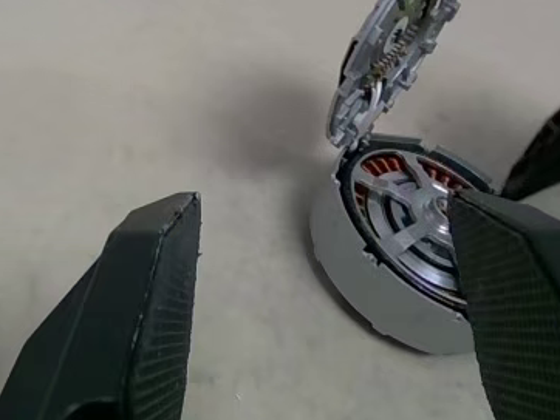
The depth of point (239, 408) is 19 centimetres.
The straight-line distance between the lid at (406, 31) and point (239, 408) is 14 centimetres.
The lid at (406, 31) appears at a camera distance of 22 centimetres.
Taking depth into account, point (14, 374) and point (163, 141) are 20 centimetres apart.
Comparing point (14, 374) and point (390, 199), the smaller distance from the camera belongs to point (14, 374).
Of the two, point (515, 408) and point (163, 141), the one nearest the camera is point (515, 408).
